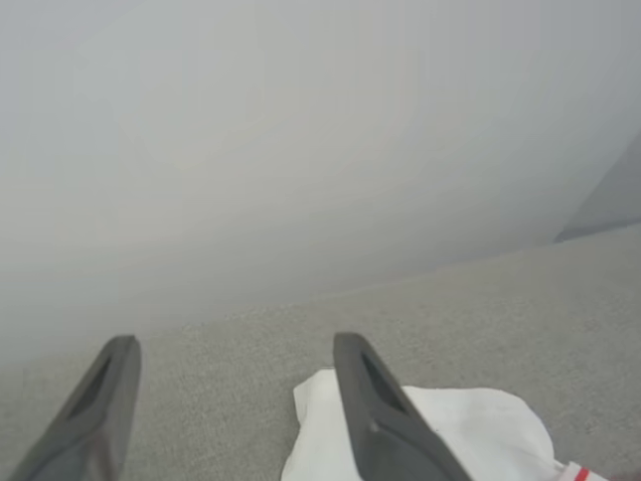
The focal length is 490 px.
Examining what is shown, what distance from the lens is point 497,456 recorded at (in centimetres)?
26.2

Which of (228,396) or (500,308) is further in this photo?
(500,308)

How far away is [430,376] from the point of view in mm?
302

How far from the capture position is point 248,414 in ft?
0.83

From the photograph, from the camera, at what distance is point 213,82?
33.3cm

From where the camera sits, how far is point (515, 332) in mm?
354

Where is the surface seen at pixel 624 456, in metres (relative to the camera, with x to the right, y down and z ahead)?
(0.166, 0.119, 0.283)

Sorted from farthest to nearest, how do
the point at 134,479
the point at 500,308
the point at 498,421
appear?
the point at 500,308 > the point at 498,421 > the point at 134,479

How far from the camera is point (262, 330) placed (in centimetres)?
30.7

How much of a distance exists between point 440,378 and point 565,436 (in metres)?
0.07

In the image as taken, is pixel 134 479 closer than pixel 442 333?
Yes

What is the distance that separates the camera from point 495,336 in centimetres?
34.6

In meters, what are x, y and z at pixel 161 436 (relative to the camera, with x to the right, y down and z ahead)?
(-0.079, 0.099, 0.232)

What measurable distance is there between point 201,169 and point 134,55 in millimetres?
101

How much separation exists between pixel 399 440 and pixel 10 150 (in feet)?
1.07

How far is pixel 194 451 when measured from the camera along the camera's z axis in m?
0.23

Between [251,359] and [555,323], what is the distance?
22.4 cm

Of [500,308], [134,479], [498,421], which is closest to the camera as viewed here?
[134,479]

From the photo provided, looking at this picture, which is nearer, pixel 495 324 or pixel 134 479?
pixel 134 479

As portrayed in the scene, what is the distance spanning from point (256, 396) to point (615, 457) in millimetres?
199

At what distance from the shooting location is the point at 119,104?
1.029 ft

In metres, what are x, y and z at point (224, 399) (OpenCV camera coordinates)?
(-0.052, 0.087, 0.258)

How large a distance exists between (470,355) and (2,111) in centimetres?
33.7
